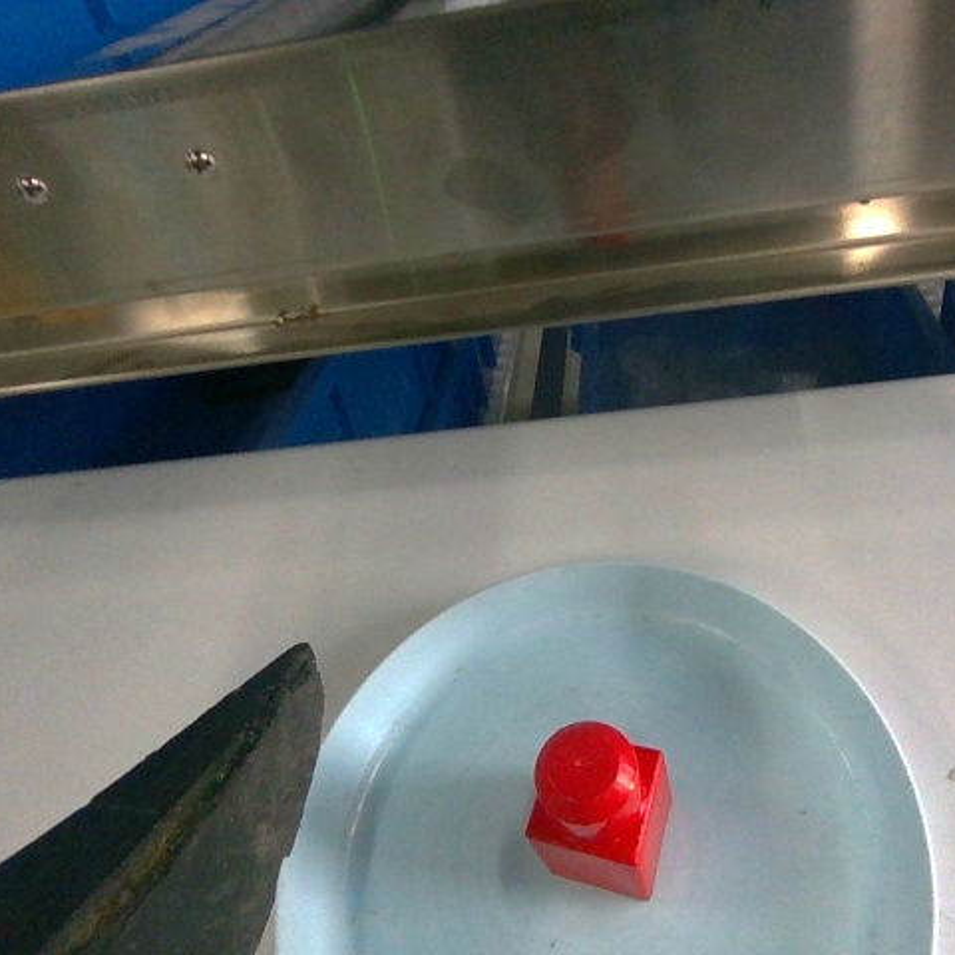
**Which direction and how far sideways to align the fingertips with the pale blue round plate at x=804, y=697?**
Right 5.9 centimeters

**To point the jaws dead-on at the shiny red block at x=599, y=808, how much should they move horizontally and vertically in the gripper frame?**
Left 0.5 centimeters and down 8.8 centimeters

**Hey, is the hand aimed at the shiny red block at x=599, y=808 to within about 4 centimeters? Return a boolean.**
False

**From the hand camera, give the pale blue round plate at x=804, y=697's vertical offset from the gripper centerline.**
Down 11.0 centimeters

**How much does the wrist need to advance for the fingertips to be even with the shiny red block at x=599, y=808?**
Approximately 4.9 centimeters

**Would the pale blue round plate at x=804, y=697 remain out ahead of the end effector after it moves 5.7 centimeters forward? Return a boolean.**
True

